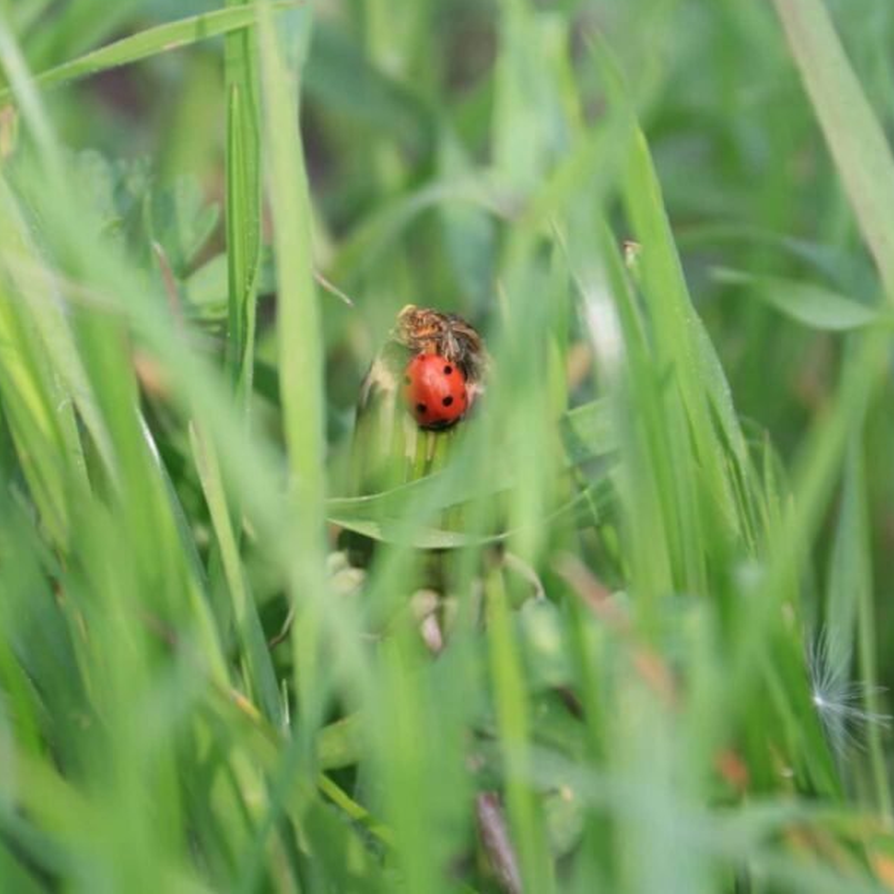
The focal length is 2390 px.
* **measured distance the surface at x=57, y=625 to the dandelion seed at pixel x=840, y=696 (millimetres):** 73
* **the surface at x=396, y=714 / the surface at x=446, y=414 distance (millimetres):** 47
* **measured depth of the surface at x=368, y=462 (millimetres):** 233
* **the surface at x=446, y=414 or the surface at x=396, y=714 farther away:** surface at x=446, y=414
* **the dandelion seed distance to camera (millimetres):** 223
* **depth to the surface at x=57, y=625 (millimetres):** 207
